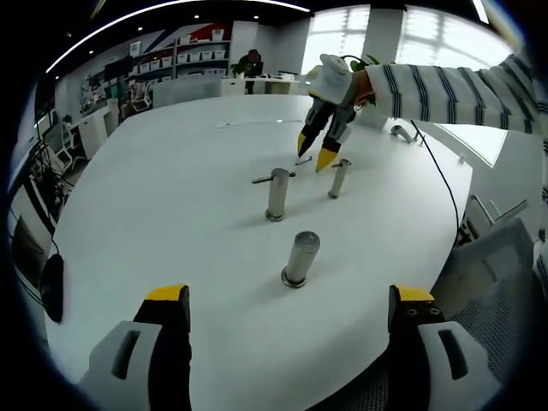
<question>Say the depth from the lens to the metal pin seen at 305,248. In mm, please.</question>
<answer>127 millimetres</answer>
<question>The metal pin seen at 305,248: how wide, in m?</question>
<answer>0.018 metres</answer>
